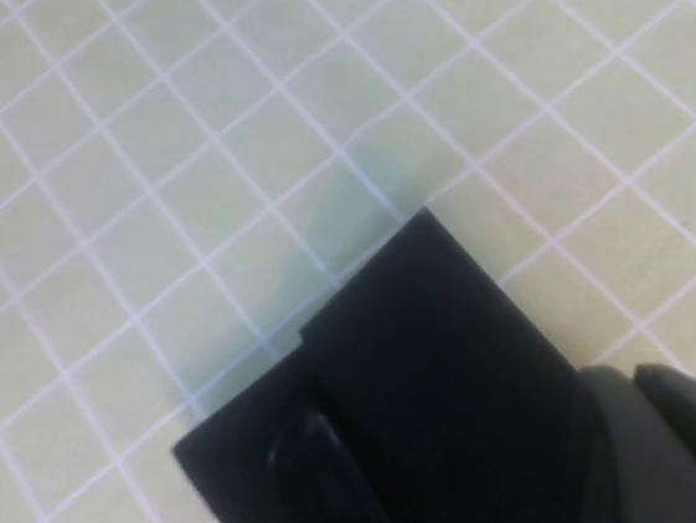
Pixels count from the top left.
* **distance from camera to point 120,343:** 337 millimeters
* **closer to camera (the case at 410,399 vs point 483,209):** the case at 410,399
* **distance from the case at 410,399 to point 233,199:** 136 millimeters
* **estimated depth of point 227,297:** 334 millimeters
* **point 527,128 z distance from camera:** 333 millimeters
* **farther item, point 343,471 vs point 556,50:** point 556,50
